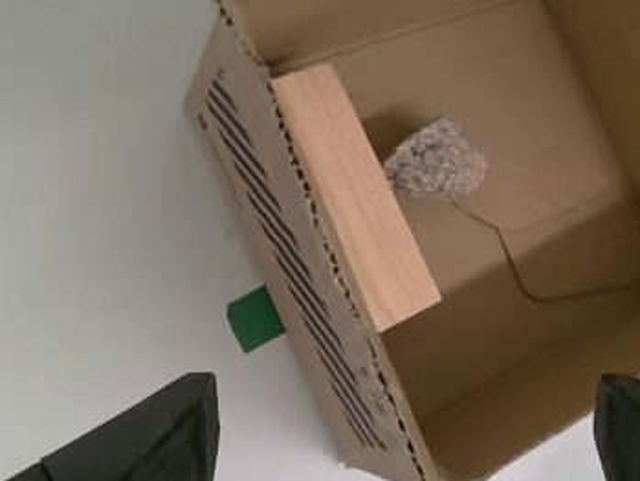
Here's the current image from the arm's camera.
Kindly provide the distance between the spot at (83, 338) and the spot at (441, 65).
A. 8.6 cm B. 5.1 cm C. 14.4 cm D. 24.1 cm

D

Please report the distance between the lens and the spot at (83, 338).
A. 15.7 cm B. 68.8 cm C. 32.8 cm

C

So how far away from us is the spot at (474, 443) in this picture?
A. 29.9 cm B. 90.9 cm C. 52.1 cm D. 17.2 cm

A

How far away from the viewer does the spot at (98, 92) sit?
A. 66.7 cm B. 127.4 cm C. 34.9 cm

C

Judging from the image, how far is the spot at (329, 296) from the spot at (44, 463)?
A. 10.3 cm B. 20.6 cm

B

